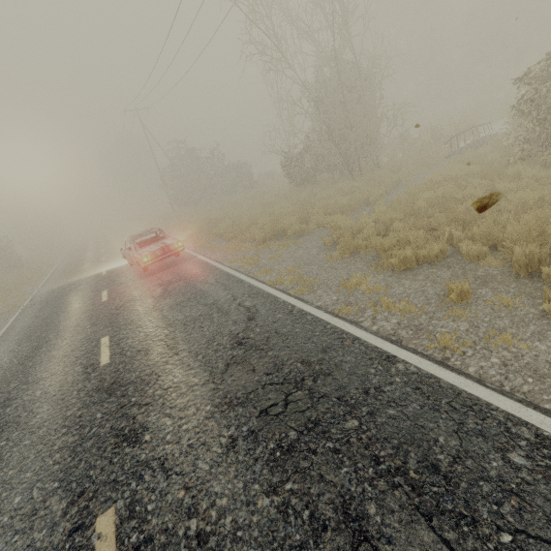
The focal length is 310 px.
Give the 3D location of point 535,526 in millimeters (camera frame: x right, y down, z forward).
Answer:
(1750, 1684, 2120)

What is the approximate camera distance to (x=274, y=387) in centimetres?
412

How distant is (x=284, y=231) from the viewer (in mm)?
12164

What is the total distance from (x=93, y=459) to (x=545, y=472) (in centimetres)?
464

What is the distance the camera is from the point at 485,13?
88.7 ft

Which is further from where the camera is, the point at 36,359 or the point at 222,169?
the point at 222,169

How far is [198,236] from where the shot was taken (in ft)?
58.6

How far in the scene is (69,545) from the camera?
3.05 m

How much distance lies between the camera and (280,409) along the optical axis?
3755mm

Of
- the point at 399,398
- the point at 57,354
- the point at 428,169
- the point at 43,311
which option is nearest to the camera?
the point at 399,398

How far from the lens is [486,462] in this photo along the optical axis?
8.41 feet

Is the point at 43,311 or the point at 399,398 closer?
the point at 399,398

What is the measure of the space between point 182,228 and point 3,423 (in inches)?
696

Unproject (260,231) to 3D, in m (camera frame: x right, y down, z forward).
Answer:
(-0.61, -1.78, 12.42)

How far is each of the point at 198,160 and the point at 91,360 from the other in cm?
3115

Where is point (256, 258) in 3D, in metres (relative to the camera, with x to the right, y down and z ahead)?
(-0.64, -0.61, 10.49)

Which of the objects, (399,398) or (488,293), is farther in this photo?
(488,293)

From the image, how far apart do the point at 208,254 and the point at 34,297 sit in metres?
9.67

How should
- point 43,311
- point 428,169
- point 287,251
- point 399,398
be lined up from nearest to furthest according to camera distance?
point 399,398
point 287,251
point 43,311
point 428,169

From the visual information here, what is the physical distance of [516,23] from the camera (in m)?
25.2

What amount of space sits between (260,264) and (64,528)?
726cm

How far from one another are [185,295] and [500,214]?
818 cm
